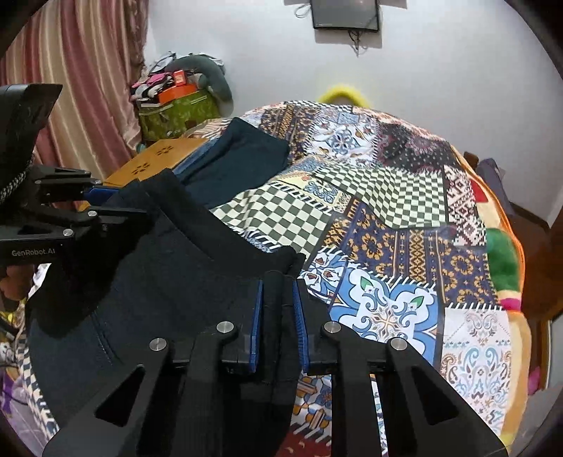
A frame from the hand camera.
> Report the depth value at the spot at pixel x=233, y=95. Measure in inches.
It's 57.5 in away.
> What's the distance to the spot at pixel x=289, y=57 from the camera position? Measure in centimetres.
Approximately 109.3 cm.
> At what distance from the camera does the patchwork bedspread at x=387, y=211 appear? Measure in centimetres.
The patchwork bedspread at x=387, y=211 sits about 36.0 cm away.
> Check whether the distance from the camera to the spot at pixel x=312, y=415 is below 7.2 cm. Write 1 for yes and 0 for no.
0
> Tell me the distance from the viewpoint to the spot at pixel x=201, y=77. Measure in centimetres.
It's 122.7 cm away.
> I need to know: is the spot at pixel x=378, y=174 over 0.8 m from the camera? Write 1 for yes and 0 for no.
0
